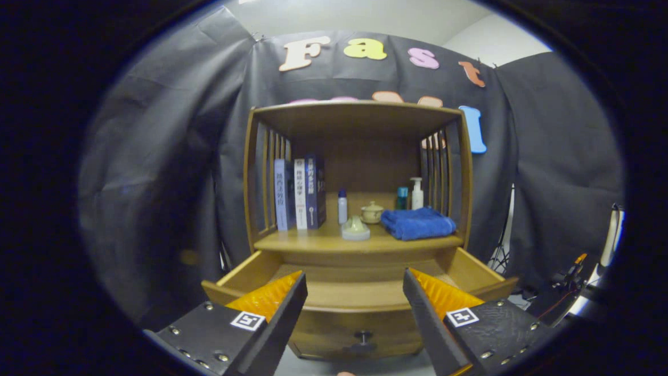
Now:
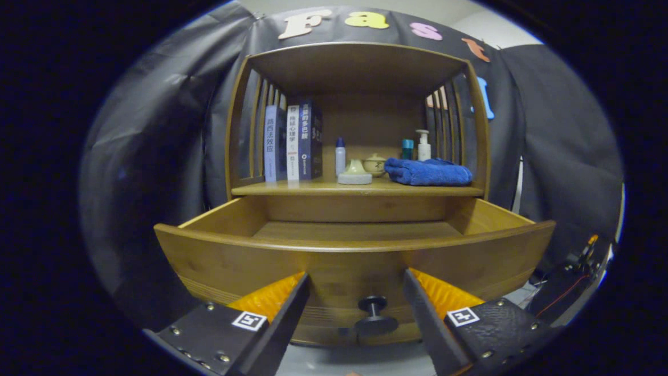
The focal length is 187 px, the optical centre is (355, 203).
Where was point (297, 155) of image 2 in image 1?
[305, 208]
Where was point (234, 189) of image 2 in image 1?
[255, 244]
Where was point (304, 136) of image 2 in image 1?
[310, 191]
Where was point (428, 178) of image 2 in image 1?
[416, 234]
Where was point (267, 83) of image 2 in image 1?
[273, 133]
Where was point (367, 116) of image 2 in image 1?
[366, 163]
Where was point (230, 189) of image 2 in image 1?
[252, 243]
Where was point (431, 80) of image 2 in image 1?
[426, 128]
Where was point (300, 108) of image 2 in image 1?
[306, 162]
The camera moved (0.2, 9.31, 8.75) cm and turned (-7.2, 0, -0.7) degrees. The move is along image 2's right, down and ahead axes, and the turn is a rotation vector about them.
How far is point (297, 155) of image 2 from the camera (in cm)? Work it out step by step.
In image 1: (305, 208)
Lens distortion: too large to triangulate
Depth by eye: about 48.9 cm
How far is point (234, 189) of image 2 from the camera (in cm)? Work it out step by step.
In image 1: (255, 244)
Lens distortion: too large to triangulate
Depth by eye: about 32.5 cm
